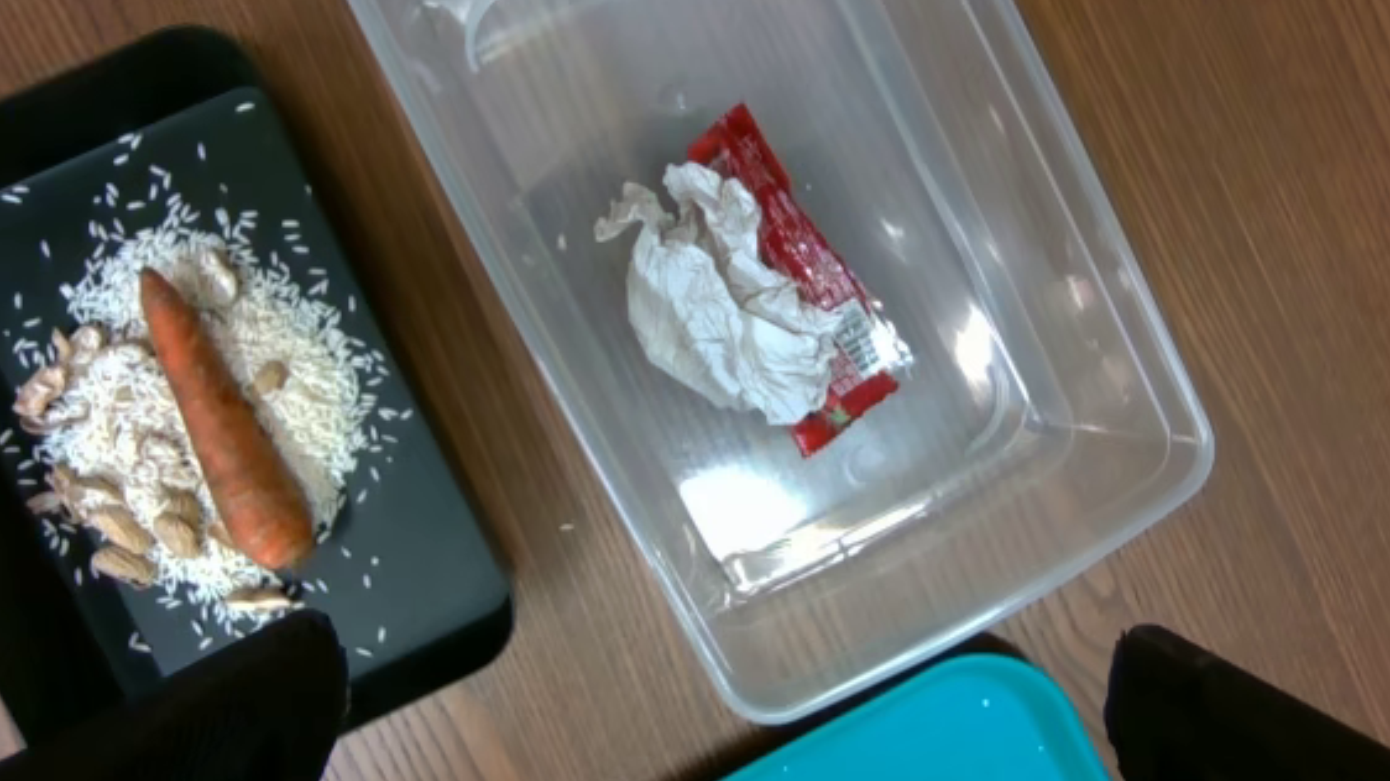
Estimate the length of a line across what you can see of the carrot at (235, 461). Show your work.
Real size ≈ 11.9 cm
Opposite edges: (141, 302), (295, 562)
Size in pixels = √((295 − 141)² + (562 − 302)²) = 302 px
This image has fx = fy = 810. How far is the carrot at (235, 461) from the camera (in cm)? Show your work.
Distance = focal length × real size / size in pixels = 810 × 11.9 / 302 = 31.9 cm
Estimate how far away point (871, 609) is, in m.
0.37
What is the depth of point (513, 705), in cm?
35.3
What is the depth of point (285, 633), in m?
0.09
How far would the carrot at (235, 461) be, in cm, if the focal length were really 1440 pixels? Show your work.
Distance = focal length × real size / size in pixels = 1440 × 11.9 / 302 = 56.7 cm
